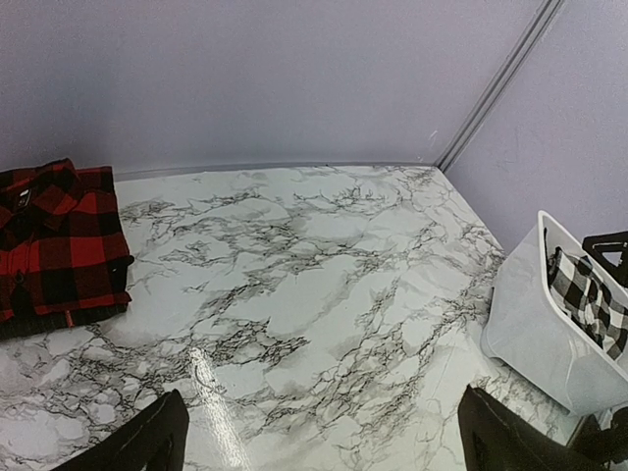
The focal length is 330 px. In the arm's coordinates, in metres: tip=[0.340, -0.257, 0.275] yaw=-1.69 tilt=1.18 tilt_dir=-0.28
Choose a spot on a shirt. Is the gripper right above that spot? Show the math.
Shirt: at (66, 259)
Where the gripper would land: (231, 457)
Offset right in the image ≈ -0.212 m
Offset up in the image ≈ 0.150 m
Image right, in the arm's axes = (cos(yaw), sin(yaw)) = (cos(-1.69), sin(-1.69)) = (-0.119, -0.993)
Image up, in the arm's axes = (-sin(yaw), cos(yaw)) = (0.993, -0.119)
Move = offset right * image right + offset up * image up = -0.212 * (-0.119, -0.993) + 0.150 * (0.993, -0.119) = (0.174, 0.193) m
Goal = tip + move = (0.340, -0.257) + (0.174, 0.193) = (0.514, -0.064) m
Length of the move = sqrt(0.174^2 + 0.193^2) = 0.260 m
Lined up (within 0.02 m)? 0.260 >= 0.02, so no
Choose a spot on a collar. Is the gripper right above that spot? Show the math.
Collar: at (55, 185)
Where the gripper would land: (231, 457)
Offset right in the image ≈ -0.273 m
Offset up in the image ≈ 0.235 m
Image right, in the arm's axes = (cos(yaw), sin(yaw)) = (cos(-1.69), sin(-1.69)) = (-0.119, -0.993)
Image up, in the arm's axes = (-sin(yaw), cos(yaw)) = (0.993, -0.119)
Move = offset right * image right + offset up * image up = -0.273 * (-0.119, -0.993) + 0.235 * (0.993, -0.119) = (0.266, 0.243) m
Goal = tip + move = (0.340, -0.257) + (0.266, 0.243) = (0.606, -0.014) m
Length of the move = sqrt(0.266^2 + 0.243^2) = 0.360 m
Lined up (within 0.02 m)? 0.360 >= 0.02, so no
